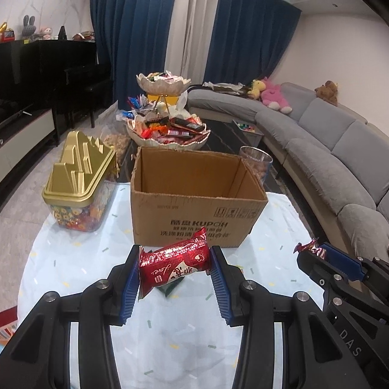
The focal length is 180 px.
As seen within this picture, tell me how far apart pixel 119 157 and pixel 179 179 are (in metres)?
0.272

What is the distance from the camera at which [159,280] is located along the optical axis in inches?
3.71

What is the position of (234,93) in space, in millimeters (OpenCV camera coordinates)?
(505, -1213, 1948)

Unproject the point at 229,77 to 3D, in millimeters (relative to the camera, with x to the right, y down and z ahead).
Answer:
(548, -1701, 2275)

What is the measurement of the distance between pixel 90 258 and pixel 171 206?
0.204 meters

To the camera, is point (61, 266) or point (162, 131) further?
point (162, 131)

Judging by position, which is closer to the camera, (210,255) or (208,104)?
(210,255)

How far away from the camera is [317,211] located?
989 millimetres

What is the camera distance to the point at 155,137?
22.18 inches

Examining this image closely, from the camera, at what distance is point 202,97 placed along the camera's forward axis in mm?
1761

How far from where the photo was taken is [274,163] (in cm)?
165.2

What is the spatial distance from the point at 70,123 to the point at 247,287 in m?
2.344

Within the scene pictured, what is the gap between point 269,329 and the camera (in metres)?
0.048

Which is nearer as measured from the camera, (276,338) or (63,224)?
(276,338)

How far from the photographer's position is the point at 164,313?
0.267 meters

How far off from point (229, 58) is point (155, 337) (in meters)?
2.905

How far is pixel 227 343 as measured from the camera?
0.238 metres

